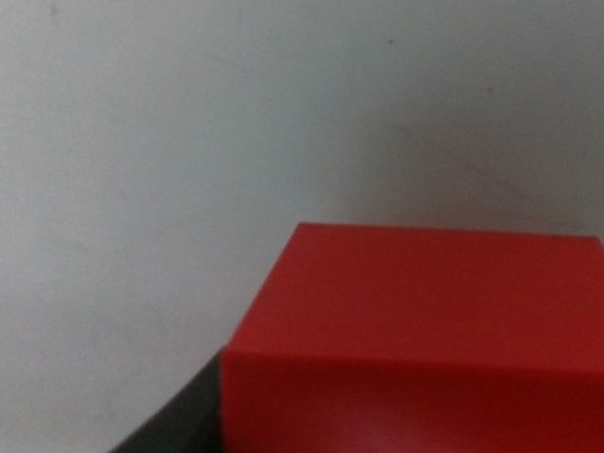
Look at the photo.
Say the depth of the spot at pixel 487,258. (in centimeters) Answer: about 12.6cm
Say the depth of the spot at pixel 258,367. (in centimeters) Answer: about 9.2cm
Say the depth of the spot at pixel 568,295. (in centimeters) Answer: about 11.3cm
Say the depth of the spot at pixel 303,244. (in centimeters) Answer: about 13.1cm
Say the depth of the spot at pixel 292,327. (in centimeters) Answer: about 9.8cm
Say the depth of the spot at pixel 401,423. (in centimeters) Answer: about 9.0cm
